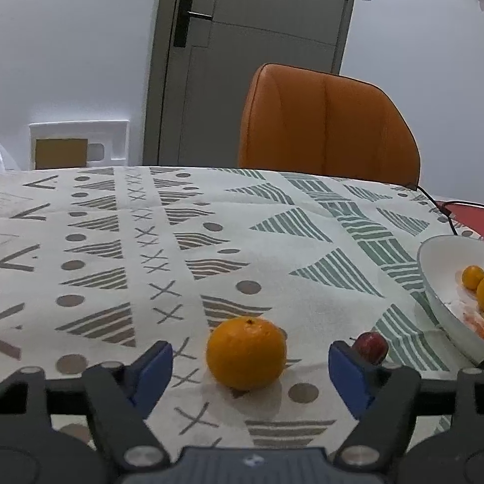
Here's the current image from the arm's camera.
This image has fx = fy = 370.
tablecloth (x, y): [108, 252]
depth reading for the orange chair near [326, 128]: 78.1 centimeters.
